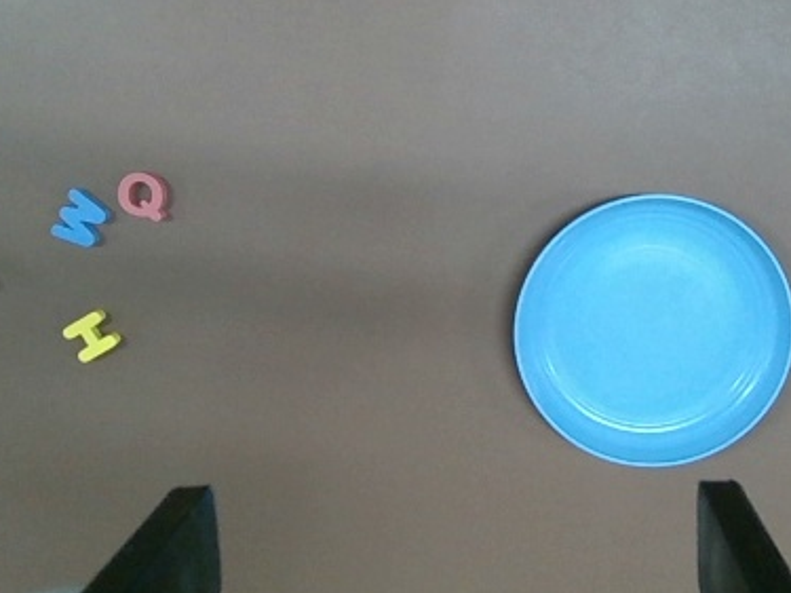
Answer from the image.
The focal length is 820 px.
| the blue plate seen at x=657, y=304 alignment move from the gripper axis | 11.9 cm right, 6.7 cm down |
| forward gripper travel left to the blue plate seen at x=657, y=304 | 41.9 cm |
